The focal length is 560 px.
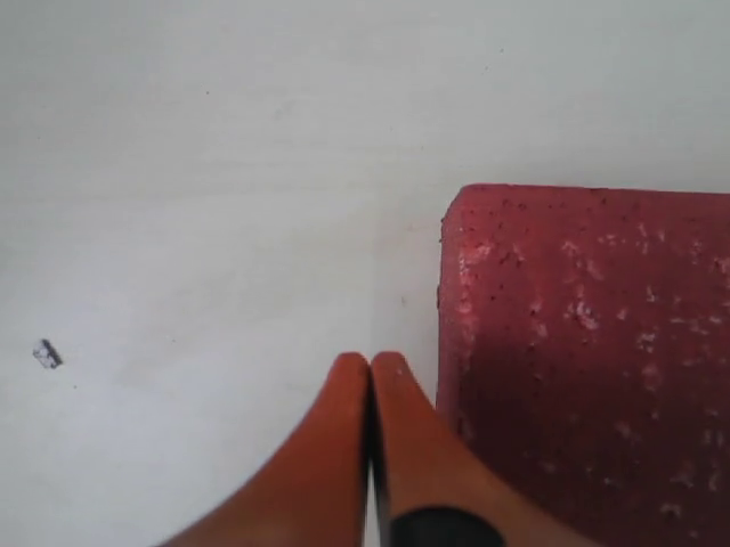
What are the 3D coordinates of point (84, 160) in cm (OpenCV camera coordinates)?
(-10.2, -3.2, 20.8)

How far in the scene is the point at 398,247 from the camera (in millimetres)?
203

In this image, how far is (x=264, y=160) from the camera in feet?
0.683

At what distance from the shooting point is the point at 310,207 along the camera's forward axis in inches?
8.08

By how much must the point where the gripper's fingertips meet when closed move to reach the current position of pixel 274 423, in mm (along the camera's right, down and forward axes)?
(-32, 28, 73)

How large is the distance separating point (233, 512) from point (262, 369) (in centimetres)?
13.3

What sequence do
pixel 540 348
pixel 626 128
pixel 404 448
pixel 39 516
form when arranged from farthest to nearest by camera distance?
pixel 626 128 > pixel 39 516 > pixel 540 348 > pixel 404 448

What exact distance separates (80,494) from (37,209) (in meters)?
0.100

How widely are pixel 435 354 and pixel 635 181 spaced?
0.098m

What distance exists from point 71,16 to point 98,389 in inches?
5.54

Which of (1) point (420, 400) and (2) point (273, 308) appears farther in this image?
(2) point (273, 308)

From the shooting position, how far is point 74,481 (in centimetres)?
18.9

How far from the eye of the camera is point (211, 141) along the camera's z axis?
20.9 cm

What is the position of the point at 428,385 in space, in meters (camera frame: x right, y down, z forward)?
(0.022, 0.048, 0.195)

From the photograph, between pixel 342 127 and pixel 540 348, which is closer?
pixel 540 348

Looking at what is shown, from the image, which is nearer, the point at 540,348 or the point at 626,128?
the point at 540,348

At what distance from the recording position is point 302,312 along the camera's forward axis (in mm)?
199

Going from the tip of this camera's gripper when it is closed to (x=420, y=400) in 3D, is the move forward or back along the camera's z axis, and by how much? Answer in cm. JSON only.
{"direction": "back", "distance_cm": 2.6}

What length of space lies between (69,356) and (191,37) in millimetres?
125

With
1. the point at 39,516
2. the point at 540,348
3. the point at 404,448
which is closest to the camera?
the point at 404,448

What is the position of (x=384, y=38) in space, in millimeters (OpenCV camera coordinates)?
(8, -80, 216)

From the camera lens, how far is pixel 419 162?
0.208 meters

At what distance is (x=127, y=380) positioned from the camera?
0.195 metres

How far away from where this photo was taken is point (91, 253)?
202mm

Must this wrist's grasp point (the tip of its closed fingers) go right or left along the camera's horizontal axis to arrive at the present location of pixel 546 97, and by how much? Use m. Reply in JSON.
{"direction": "right", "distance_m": 0.067}

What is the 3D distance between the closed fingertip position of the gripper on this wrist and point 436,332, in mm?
82

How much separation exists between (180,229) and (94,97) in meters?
0.061
